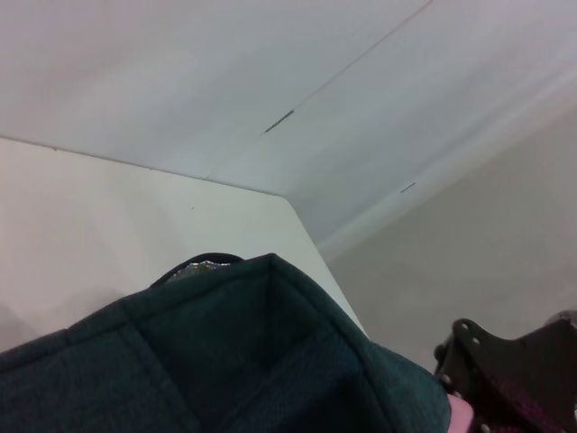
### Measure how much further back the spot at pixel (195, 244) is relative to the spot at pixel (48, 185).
13.8 centimetres

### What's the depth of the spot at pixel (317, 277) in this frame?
82.6 centimetres

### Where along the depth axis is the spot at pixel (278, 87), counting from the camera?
55.8 centimetres

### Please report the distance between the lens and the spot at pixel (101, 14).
36.2 centimetres

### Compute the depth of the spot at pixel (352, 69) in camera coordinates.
60.2 centimetres

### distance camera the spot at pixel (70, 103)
42.7 centimetres

